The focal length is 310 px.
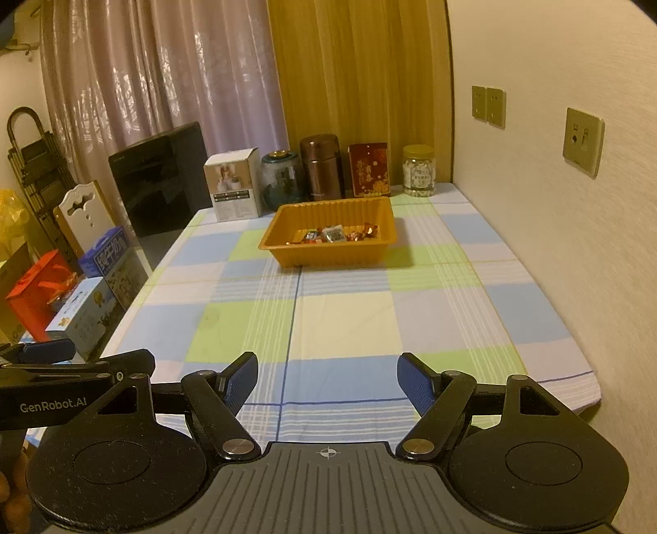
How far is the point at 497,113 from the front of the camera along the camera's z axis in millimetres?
526

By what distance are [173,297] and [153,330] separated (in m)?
0.10

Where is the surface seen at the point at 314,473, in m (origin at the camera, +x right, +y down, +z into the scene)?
(-0.003, 0.035, 0.050)

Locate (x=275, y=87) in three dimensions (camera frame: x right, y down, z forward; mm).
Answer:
(-289, -1039, 1367)

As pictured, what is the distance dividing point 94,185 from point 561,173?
6.302 ft

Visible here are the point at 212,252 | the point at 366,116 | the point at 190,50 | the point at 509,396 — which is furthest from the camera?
the point at 190,50

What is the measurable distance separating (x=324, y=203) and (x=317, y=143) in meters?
0.18

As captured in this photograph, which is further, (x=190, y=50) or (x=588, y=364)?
(x=190, y=50)

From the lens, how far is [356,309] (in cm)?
51.4

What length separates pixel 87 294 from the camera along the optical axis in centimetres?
77.6

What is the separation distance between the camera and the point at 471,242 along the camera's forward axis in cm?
63.1

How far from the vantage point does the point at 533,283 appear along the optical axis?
0.50 metres

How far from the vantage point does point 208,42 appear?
119.2cm

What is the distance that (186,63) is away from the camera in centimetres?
127.2

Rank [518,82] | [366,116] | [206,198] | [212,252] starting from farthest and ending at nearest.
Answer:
[206,198] > [366,116] > [212,252] > [518,82]

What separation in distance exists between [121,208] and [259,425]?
2168 millimetres

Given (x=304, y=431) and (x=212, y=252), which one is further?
(x=212, y=252)

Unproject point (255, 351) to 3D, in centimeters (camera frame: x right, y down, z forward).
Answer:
(-11.8, 10.5, 46.3)

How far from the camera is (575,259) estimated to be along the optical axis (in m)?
0.37

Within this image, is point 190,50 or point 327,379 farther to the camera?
point 190,50

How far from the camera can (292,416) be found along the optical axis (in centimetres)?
36.7

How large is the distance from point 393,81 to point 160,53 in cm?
143.8

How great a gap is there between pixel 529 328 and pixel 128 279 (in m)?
1.25
